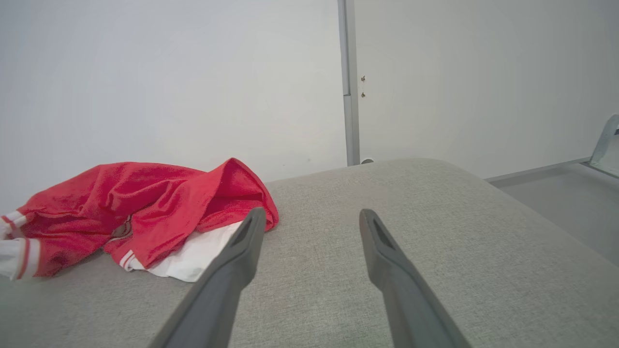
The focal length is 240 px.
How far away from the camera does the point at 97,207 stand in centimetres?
25.3

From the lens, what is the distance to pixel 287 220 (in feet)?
0.996

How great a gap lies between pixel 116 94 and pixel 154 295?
1.449 feet

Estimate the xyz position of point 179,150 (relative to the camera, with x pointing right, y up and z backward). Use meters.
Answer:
(-0.292, 0.055, -0.543)

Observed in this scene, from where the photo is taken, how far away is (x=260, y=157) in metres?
0.584

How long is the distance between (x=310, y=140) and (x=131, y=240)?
41.3 cm

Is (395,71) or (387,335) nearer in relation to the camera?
(387,335)

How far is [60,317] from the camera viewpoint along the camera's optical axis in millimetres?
215

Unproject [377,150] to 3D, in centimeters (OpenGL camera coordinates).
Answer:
(20.2, 7.0, -69.7)

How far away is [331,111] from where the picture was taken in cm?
56.5

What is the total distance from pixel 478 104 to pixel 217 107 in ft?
2.338

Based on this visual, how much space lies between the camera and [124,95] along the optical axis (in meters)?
0.477

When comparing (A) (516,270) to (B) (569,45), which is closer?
(A) (516,270)

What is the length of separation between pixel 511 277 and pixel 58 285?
45.7 centimetres

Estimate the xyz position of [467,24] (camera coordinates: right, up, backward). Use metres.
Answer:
(0.401, 0.378, -0.587)

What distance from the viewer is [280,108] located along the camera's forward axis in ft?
1.781

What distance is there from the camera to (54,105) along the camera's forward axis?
460 mm

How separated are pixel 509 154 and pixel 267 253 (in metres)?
0.893

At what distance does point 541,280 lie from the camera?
0.645 ft

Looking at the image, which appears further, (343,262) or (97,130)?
(97,130)

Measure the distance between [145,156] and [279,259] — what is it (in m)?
0.462

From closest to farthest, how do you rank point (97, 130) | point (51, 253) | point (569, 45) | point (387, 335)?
point (387, 335)
point (51, 253)
point (97, 130)
point (569, 45)

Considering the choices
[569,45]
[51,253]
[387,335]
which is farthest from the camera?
[569,45]
